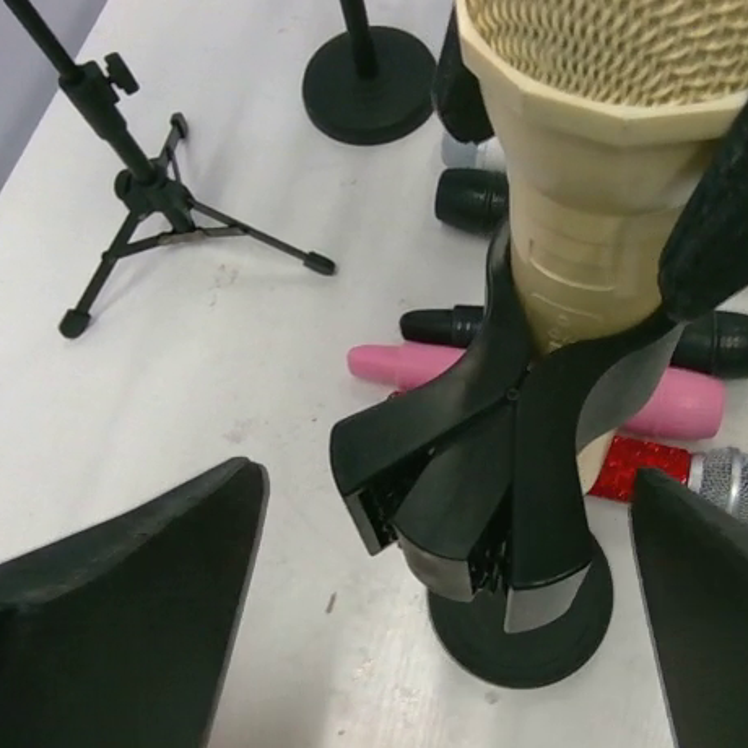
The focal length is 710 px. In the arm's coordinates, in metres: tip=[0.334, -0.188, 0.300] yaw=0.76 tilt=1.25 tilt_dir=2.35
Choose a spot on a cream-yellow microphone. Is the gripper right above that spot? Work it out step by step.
Cream-yellow microphone: at (617, 77)
Going straight down, the gripper lands at: (443, 478)
Gap right in the image ≈ 0.031 m
Gap up in the image ≈ 0.043 m
Image right, in the arm's axes = (cos(yaw), sin(yaw)) = (cos(0.76), sin(0.76)) = (0.725, 0.689)
Image up, in the arm's axes = (-sin(yaw), cos(yaw)) = (-0.689, 0.725)
Move = gap right × image right + gap up × image up = 0.031 × (0.725, 0.689) + 0.043 × (-0.689, 0.725) = (-0.007, 0.053) m
Goal = tip + move = (0.334, -0.188) + (-0.007, 0.053) = (0.327, -0.135) m
Length of the move = √((-0.007)² + 0.053²) = 0.053 m
Lined up (within 0.02 m)? 0.053 ≥ 0.02, so no
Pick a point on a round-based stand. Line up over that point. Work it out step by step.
Round-based stand: at (526, 659)
Going straight down, the gripper lands at: (443, 478)
Gap right in the image ≈ 0.018 m
Gap up in the image ≈ -0.033 m
Image right, in the arm's axes = (cos(yaw), sin(yaw)) = (cos(0.76), sin(0.76)) = (0.725, 0.689)
Image up, in the arm's axes = (-sin(yaw), cos(yaw)) = (-0.689, 0.725)
Move = gap right × image right + gap up × image up = 0.018 × (0.725, 0.689) + (-0.033) × (-0.689, 0.725) = (0.036, -0.012) m
Goal = tip + move = (0.334, -0.188) + (0.036, -0.012) = (0.370, -0.200) m
Length of the move = √(0.036² + (-0.012)²) = 0.038 m
Lined up before moving (within 0.02 m)? 0.038 ≥ 0.02, so no
